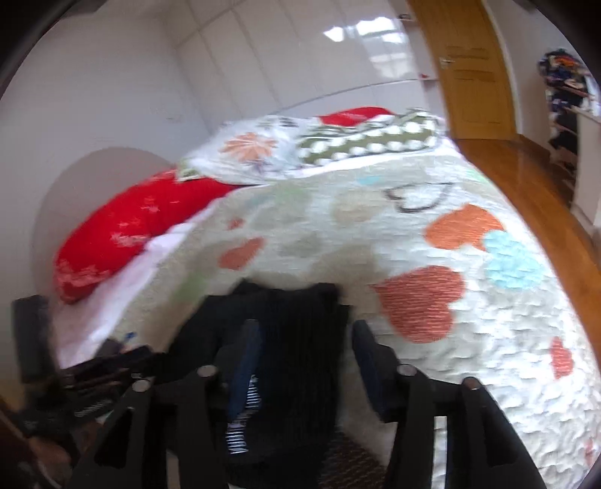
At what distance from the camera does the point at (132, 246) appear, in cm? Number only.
66.7

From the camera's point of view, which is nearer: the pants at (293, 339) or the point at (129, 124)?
pants at (293, 339)

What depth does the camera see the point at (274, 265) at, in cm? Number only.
33.2

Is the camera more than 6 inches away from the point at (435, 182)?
Yes.

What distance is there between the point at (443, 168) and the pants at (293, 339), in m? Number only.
0.422

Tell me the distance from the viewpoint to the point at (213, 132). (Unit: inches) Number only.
82.1

